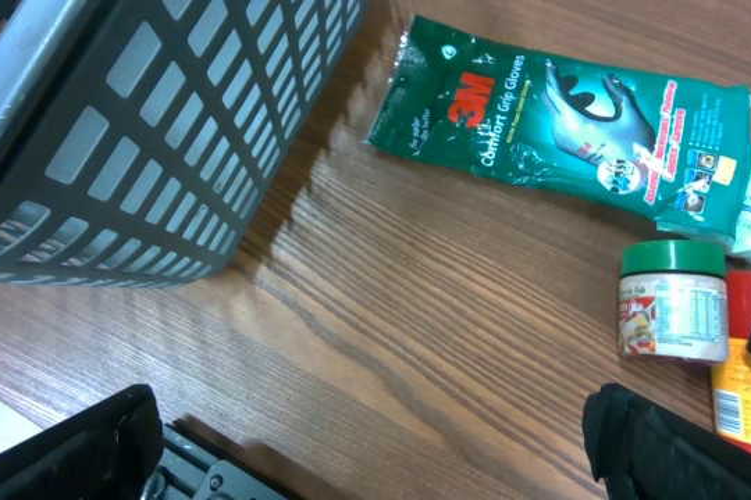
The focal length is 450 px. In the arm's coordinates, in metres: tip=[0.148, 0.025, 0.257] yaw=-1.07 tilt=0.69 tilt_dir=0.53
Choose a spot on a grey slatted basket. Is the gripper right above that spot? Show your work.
Grey slatted basket: at (114, 186)
Going straight down, the gripper lands at: (385, 373)
Error right in the image ≈ -0.108 m
Error up in the image ≈ 0.077 m
Image right, in the arm's axes = (cos(yaw), sin(yaw)) = (cos(-1.07), sin(-1.07)) = (0.480, -0.877)
Image up, in the arm's axes = (-sin(yaw), cos(yaw)) = (0.877, 0.480)
Move = error right × image right + error up × image up = -0.108 × (0.480, -0.877) + 0.077 × (0.877, 0.480) = (0.016, 0.132) m
Target = tip + move = (0.148, 0.025) + (0.016, 0.132) = (0.164, 0.157) m
Distance to move = √(0.016² + 0.132²) = 0.133 m
Lined up (within 0.02 m)? 0.133 ≥ 0.02, so no
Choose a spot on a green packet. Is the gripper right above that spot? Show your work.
Green packet: at (626, 138)
Going straight down, the gripper lands at: (385, 373)
Error right in the image ≈ 0.196 m
Error up in the image ≈ 0.188 m
Image right, in the arm's axes = (cos(yaw), sin(yaw)) = (cos(-1.07), sin(-1.07)) = (0.480, -0.877)
Image up, in the arm's axes = (-sin(yaw), cos(yaw)) = (0.877, 0.480)
Move = error right × image right + error up × image up = 0.196 × (0.480, -0.877) + 0.188 × (0.877, 0.480) = (0.259, -0.082) m
Target = tip + move = (0.148, 0.025) + (0.259, -0.082) = (0.407, -0.057) m
Distance to move = √(0.259² + (-0.082)²) = 0.272 m
Lined up (within 0.02 m)? 0.272 ≥ 0.02, so no
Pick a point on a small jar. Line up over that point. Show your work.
Small jar: at (673, 290)
Going straight down, the gripper lands at: (385, 373)
Error right in the image ≈ 0.200 m
Error up in the image ≈ 0.058 m
Image right, in the arm's axes = (cos(yaw), sin(yaw)) = (cos(-1.07), sin(-1.07)) = (0.480, -0.877)
Image up, in the arm's axes = (-sin(yaw), cos(yaw)) = (0.877, 0.480)
Move = error right × image right + error up × image up = 0.200 × (0.480, -0.877) + 0.058 × (0.877, 0.480) = (0.147, -0.148) m
Target = tip + move = (0.148, 0.025) + (0.147, -0.148) = (0.295, -0.123) m
Distance to move = √(0.147² + (-0.148)²) = 0.209 m
Lined up before moving (within 0.02 m)? 0.209 ≥ 0.02, so no
